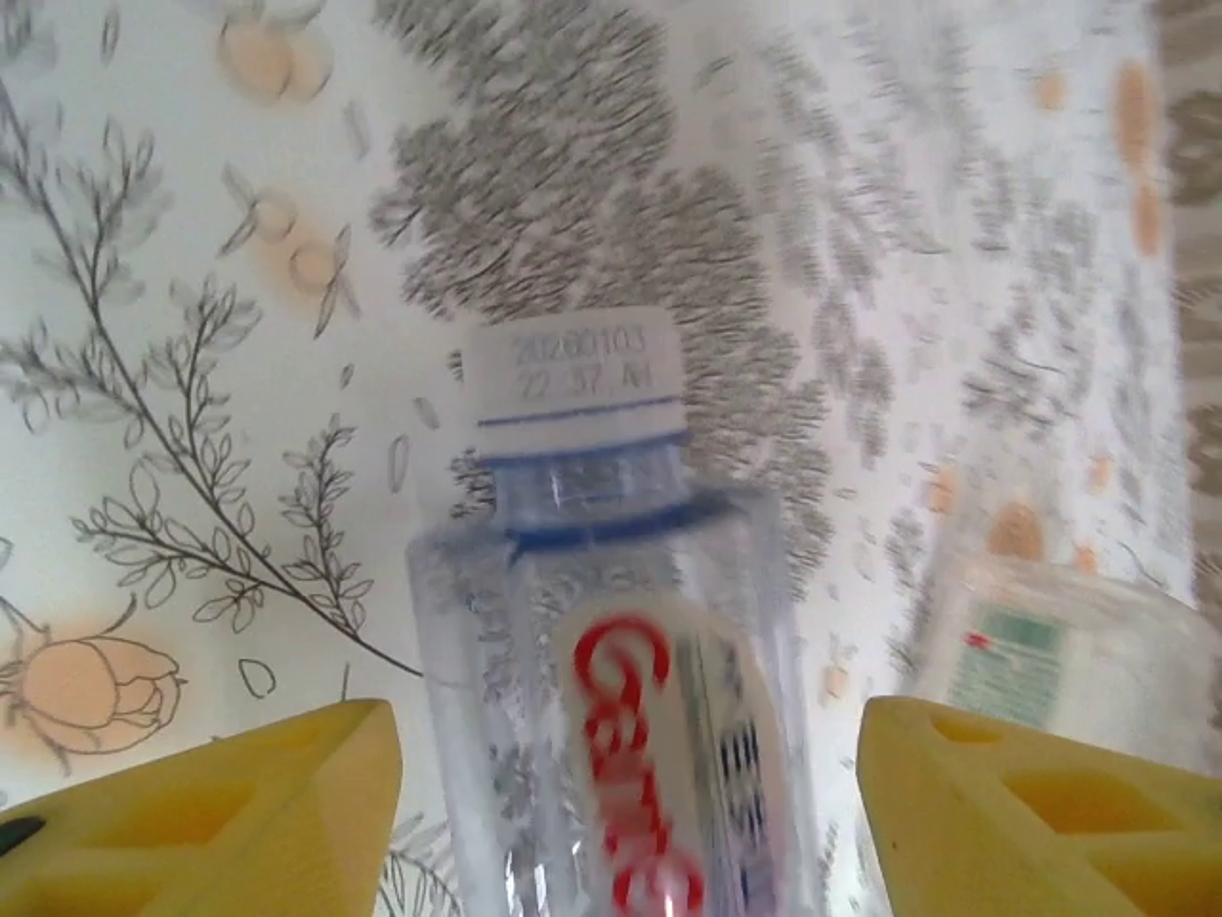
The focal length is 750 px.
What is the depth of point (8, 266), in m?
0.09
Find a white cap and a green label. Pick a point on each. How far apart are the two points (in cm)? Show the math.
White cap: pixel (587, 381), depth ~ 14.0 cm
Green label: pixel (1007, 677), depth ~ 18.4 cm
Gap in the image plane ~ 12.4 cm
Depth gap = 18.4 - 14.0 = 4.4 cm
Distance = sqrt(gap in the image plane**2 + depth gap**2) = sqrt(12.4**2 + 4.4**2) = 13.2 cm
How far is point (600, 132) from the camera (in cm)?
14.3
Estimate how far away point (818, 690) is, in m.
0.19
